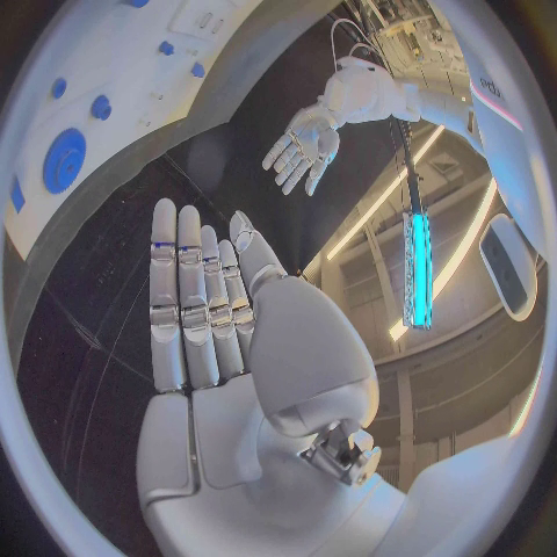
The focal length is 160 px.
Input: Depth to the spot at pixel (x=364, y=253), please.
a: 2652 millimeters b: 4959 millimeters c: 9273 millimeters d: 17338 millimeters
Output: a
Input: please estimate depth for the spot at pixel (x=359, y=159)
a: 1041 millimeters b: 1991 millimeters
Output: a
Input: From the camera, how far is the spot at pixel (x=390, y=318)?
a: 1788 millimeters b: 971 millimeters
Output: a
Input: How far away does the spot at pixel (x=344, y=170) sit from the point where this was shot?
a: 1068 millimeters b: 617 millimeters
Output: a
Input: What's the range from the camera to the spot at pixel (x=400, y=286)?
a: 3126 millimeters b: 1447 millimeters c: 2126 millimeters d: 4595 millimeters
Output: c
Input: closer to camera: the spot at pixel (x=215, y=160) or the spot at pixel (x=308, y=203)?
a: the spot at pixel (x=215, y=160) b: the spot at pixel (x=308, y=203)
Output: a
